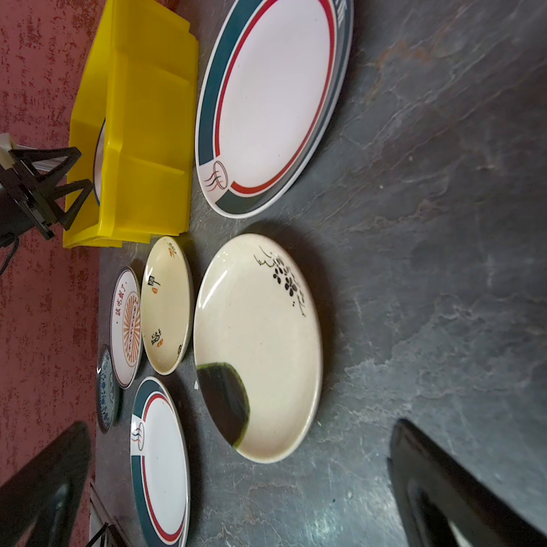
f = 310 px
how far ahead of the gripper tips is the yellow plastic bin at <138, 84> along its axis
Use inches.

about 11.6 inches

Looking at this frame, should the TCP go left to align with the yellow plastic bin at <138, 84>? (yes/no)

yes

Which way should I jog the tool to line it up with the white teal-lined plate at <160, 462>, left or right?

left

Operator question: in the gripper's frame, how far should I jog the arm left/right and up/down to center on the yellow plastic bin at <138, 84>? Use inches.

left by 3.7 inches / up by 4.0 inches

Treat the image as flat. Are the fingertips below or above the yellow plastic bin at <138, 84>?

below

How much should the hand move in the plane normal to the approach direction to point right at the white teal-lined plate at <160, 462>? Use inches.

left by 3.6 inches / down by 11.4 inches

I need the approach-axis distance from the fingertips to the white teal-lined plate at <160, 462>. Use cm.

about 17.8 centimeters

